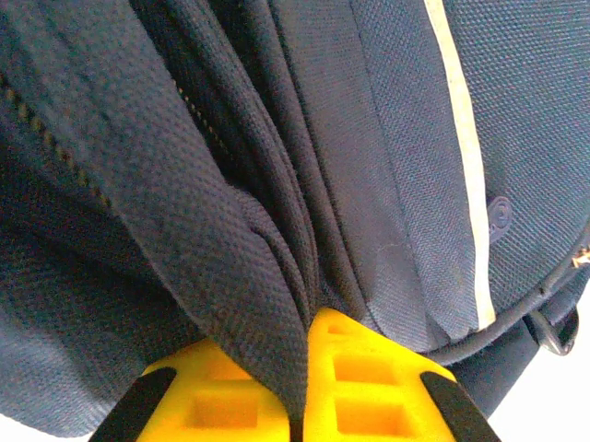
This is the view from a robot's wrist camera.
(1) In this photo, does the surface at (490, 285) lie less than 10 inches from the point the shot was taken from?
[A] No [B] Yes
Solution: B
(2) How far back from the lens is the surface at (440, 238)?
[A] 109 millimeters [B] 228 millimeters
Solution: A
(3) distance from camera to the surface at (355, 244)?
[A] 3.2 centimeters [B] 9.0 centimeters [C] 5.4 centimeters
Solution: B
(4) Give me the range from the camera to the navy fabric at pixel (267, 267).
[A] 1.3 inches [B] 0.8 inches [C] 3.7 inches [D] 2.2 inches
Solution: D
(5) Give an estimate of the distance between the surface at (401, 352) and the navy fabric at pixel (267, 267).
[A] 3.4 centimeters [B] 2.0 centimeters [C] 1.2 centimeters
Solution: A
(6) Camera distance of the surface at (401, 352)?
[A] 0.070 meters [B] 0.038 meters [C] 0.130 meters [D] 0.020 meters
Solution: A
